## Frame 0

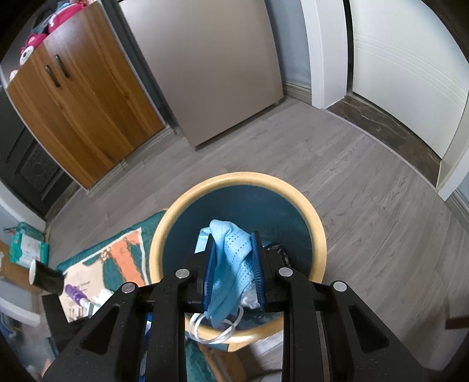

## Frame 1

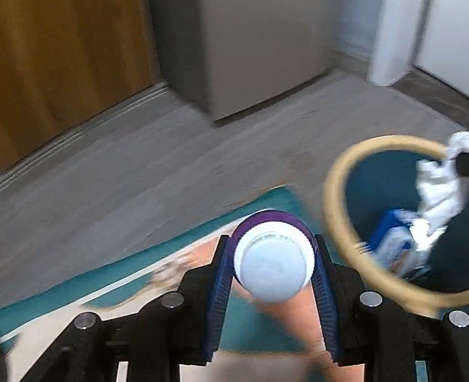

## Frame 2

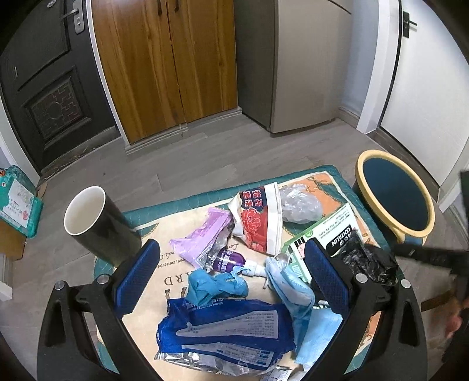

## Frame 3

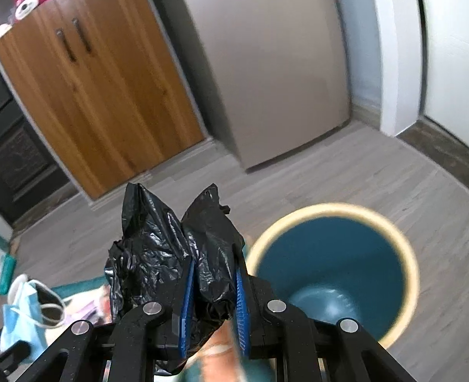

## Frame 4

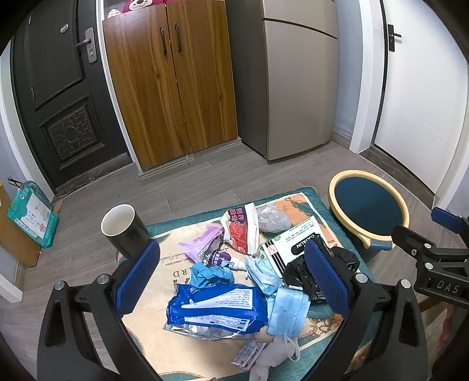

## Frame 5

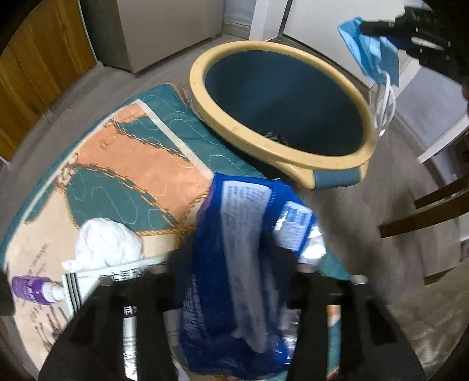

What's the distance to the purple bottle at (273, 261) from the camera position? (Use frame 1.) Depth: 9.8 cm.
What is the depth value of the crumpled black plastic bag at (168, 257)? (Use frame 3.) Around 11.4 cm.
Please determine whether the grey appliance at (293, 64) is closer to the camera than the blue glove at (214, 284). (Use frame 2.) No.
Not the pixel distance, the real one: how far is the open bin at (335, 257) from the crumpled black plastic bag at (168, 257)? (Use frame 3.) 40.5 cm or so.
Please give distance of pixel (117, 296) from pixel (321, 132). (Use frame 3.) Around 96.5 cm.
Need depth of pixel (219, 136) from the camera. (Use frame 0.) 82.4 cm.
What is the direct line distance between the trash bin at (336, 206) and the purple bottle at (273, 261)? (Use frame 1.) About 21.9 cm.
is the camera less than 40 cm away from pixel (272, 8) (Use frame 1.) No.
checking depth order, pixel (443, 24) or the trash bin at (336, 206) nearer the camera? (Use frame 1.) That's the trash bin at (336, 206).
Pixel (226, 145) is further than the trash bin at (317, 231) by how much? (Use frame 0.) Roughly 56.0 cm.
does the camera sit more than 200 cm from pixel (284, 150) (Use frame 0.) No.
